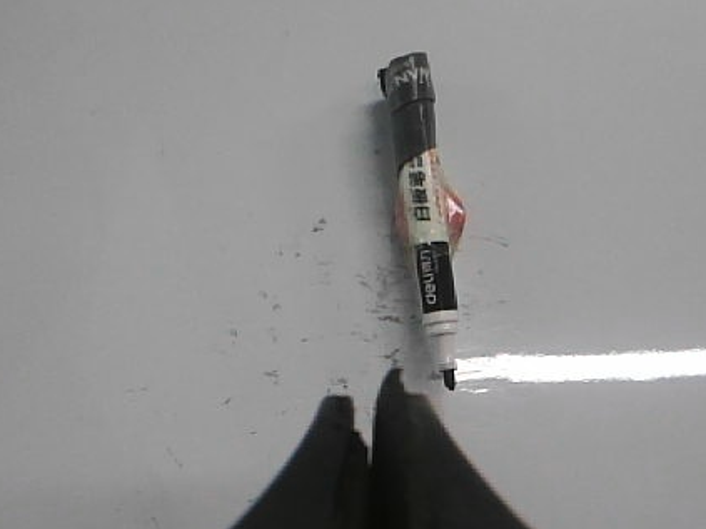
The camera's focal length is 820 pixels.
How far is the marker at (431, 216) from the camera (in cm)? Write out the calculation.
Real span ~ 11.3 cm
Edges: (395, 59), (457, 327)
Span in pixels = sqrt((457 - 395)**2 + (327 - 59)**2) = 275 px
Depth = focal length * real span / span in pixels = 820 * 11.3 / 275 = 33.7 cm
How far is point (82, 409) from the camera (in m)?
0.34
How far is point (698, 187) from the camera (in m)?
0.35
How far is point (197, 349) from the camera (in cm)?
34.5
